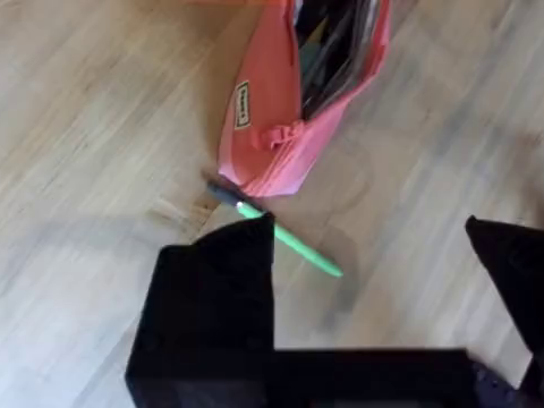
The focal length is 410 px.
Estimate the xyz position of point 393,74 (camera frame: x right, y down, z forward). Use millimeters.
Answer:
(125, -133, 424)

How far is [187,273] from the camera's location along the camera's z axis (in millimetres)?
154

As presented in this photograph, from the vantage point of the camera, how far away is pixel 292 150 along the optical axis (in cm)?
30.7

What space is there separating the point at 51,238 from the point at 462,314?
0.39 metres

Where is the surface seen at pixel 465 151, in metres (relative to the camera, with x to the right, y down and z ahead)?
(0.205, -0.056, 0.436)

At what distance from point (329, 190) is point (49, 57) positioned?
26.7 centimetres

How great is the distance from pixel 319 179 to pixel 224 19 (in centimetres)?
17.2

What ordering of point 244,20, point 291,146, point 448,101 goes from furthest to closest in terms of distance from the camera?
point 448,101
point 244,20
point 291,146

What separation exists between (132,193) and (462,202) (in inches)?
12.85

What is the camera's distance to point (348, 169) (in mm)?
399

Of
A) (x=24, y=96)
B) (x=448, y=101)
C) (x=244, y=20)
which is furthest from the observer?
(x=448, y=101)

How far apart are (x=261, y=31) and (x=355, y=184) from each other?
0.16m

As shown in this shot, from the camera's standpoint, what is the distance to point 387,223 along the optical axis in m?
0.40

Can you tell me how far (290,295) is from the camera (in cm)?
36.9

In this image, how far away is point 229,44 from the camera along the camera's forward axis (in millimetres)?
384

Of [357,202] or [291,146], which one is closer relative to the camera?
[291,146]

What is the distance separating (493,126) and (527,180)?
0.235 ft

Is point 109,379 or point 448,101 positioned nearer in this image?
point 109,379

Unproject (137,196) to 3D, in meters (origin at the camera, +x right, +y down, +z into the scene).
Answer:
(-0.112, -0.006, 0.347)

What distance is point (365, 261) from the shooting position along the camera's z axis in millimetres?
392

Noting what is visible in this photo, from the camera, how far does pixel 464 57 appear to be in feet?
1.47

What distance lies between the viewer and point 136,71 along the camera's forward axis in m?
0.36
